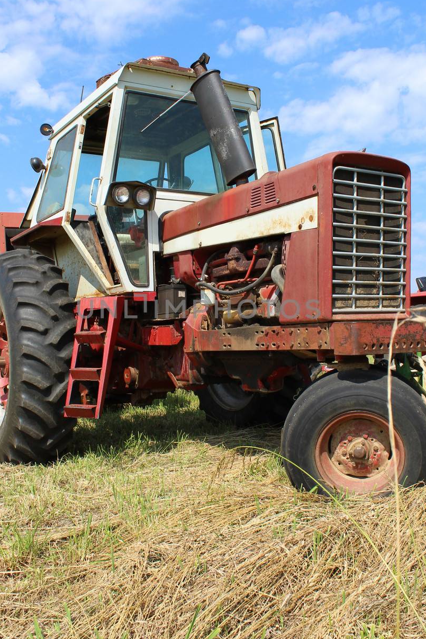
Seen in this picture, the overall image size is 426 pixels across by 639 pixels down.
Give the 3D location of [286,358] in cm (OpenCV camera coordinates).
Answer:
(42, 23, 377)

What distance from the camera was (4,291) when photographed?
4590mm

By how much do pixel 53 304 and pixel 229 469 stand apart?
5.35 feet

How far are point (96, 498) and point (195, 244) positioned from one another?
5.61ft

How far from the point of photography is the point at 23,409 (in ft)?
14.0

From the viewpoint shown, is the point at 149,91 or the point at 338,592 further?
the point at 149,91

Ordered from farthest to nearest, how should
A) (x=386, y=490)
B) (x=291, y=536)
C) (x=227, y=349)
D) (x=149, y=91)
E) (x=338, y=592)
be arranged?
(x=149, y=91), (x=227, y=349), (x=386, y=490), (x=291, y=536), (x=338, y=592)

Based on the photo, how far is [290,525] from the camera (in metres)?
2.75

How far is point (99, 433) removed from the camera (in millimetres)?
5264

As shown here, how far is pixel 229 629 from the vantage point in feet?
6.88

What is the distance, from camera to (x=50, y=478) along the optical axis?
12.8 ft

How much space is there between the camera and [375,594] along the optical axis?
7.01ft

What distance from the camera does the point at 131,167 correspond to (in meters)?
4.64

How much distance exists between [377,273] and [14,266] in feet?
8.64

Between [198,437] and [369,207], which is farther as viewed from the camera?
[198,437]

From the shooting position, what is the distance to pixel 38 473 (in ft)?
13.4

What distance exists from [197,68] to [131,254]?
1.32 meters

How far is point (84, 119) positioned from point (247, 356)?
2.30m

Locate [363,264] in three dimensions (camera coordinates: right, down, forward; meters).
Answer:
(0.79, -0.29, 3.41)

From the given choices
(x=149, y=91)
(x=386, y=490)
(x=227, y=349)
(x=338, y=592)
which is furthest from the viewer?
(x=149, y=91)

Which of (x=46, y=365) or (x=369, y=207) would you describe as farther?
(x=46, y=365)

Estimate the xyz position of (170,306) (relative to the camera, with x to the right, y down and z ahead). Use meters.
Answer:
(-0.30, -0.09, 4.49)

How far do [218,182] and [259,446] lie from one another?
200 centimetres
